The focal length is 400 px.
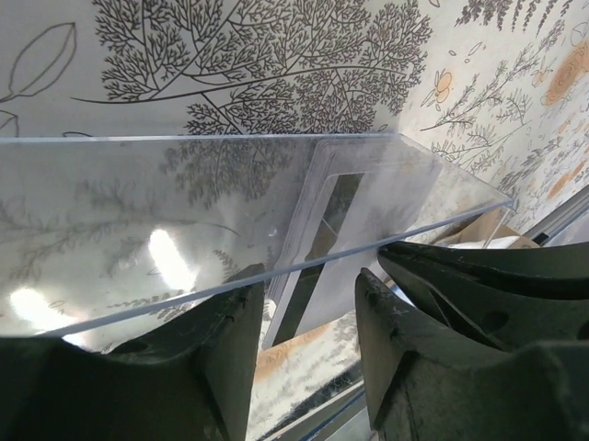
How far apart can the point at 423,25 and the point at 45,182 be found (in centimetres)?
14.5

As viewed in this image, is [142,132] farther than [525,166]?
No

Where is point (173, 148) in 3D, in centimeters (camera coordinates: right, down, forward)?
(-3.7, -2.2, 12.3)

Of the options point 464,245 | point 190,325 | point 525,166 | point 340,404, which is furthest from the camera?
point 340,404

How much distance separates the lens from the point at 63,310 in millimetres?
134

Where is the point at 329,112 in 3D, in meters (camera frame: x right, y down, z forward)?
(0.014, -0.042, 0.154)

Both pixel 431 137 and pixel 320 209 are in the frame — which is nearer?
pixel 320 209

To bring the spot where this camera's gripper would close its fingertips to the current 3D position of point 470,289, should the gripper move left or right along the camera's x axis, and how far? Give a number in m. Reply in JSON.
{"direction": "right", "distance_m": 0.055}

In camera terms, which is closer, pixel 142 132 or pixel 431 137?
pixel 142 132

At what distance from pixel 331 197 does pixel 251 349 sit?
6.5 cm

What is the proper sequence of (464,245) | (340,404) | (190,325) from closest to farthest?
(190,325)
(464,245)
(340,404)

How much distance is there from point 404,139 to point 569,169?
0.36 m

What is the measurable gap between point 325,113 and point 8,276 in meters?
0.12

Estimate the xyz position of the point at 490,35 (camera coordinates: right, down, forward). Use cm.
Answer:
(9.6, -9.1, 18.9)

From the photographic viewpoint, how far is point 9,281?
0.12 m

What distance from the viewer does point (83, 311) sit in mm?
140

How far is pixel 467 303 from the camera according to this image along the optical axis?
0.13 metres

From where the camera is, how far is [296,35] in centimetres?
12.5

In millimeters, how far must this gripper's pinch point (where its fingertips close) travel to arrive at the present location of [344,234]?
21

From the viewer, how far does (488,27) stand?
18.3cm

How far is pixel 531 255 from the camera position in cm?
12.4

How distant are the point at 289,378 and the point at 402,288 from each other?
15.3 centimetres

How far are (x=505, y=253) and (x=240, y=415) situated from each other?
3.99 inches

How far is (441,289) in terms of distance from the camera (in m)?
0.14

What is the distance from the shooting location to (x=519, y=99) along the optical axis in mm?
250

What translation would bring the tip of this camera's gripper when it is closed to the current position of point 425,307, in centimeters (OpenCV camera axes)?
(4.9, 1.6, 1.2)

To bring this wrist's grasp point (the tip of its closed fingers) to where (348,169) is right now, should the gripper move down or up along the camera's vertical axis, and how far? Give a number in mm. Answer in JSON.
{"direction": "up", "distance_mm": 41}
